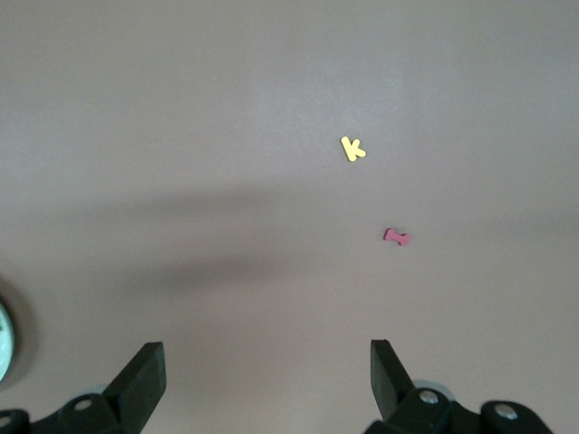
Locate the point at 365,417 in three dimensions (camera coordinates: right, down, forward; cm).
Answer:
(11.4, 30.7, 53.6)

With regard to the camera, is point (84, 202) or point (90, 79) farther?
point (84, 202)

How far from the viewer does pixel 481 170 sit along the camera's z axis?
0.470m

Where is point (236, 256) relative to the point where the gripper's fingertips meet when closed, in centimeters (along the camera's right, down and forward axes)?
(-6.4, -0.8, 31.5)

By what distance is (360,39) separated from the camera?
43.3 cm

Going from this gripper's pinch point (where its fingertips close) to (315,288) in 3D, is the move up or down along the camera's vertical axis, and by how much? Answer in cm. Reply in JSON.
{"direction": "down", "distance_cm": 3.9}

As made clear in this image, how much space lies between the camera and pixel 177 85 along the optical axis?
1.428ft

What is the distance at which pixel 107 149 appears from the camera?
0.446 m

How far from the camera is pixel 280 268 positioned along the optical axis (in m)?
0.485

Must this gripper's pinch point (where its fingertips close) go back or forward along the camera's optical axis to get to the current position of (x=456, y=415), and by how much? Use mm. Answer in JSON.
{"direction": "back", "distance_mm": 64}

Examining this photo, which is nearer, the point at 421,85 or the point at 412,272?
the point at 421,85

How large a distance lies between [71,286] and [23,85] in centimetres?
26.4

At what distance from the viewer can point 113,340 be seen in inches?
19.49

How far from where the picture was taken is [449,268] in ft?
1.623

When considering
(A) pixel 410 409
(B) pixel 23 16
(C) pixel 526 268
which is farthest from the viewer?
(C) pixel 526 268

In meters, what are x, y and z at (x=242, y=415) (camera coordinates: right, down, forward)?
(-0.073, 0.299, 0.527)

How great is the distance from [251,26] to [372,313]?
41.4 cm

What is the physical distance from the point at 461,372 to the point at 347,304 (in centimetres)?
21.3

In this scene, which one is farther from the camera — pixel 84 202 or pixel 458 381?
pixel 458 381

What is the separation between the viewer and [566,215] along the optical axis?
48.7 centimetres

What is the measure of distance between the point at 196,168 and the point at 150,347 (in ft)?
1.119

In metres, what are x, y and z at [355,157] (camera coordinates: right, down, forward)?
(0.083, -0.079, 0.455)

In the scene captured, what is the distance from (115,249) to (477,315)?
52.2cm

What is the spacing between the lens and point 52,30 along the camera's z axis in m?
0.418

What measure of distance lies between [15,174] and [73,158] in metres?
0.078

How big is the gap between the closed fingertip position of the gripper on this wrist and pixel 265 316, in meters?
0.343

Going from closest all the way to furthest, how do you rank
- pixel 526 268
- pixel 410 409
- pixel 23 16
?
pixel 410 409
pixel 23 16
pixel 526 268
